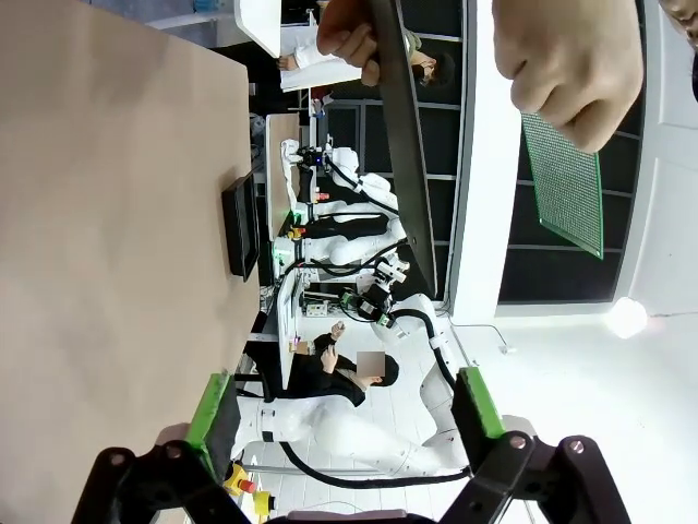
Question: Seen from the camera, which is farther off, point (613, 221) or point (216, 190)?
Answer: Point (613, 221).

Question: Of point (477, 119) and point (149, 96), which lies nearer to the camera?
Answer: Point (149, 96).

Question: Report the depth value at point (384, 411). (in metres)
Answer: 3.929 meters.

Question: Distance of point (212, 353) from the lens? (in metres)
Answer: 0.606 meters.

